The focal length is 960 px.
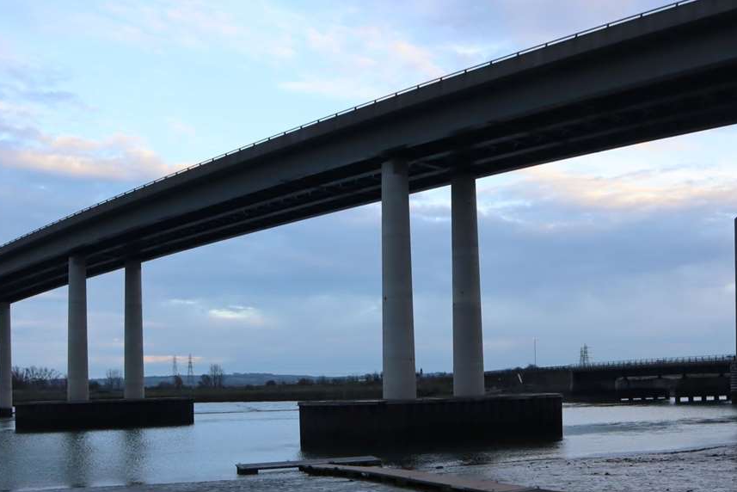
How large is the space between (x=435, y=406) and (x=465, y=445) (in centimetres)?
278

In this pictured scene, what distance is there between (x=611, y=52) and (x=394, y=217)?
17.0m

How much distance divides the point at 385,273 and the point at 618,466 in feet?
80.0

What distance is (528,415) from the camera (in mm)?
56463

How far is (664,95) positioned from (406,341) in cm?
2004

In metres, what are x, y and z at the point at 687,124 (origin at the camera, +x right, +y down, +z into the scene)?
(17.68, -6.78, 52.25)

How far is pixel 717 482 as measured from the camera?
89.5ft

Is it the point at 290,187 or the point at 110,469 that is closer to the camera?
the point at 110,469

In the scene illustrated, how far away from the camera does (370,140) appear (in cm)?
5815

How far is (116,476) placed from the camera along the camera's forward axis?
41.7 metres

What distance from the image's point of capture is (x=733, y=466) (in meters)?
31.9

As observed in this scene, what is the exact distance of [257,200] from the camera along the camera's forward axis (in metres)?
73.5

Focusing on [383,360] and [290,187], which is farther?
[290,187]

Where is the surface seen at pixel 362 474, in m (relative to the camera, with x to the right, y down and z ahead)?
(-0.20, 7.87, 32.90)

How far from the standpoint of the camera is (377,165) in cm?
6075

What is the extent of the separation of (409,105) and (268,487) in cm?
2802

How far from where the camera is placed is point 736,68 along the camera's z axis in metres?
42.8

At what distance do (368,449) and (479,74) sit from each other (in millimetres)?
21026

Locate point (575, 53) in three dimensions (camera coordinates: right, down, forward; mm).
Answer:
(9813, -9075, 45310)

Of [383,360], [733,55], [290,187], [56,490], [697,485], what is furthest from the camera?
[290,187]

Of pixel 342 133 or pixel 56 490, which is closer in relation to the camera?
pixel 56 490

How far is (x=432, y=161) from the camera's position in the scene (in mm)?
60537

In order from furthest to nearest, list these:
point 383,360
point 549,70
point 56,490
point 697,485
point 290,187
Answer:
point 290,187 → point 383,360 → point 549,70 → point 56,490 → point 697,485
